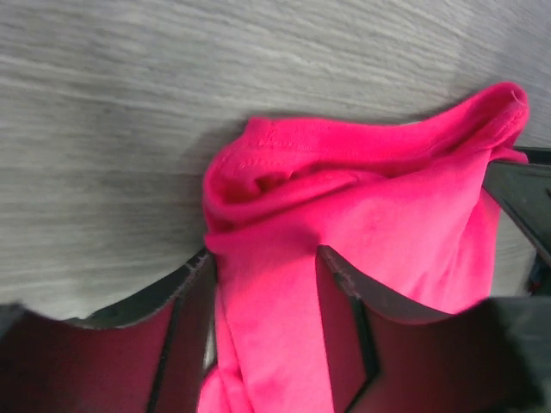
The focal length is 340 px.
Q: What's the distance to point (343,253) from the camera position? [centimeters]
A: 16.1 cm
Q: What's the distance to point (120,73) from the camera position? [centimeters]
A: 10.9 cm
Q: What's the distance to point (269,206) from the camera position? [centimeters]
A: 14.1 cm
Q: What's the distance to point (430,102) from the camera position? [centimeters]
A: 19.6 cm
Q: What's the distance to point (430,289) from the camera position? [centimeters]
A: 21.6 cm
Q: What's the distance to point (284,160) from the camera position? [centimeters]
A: 14.5 cm
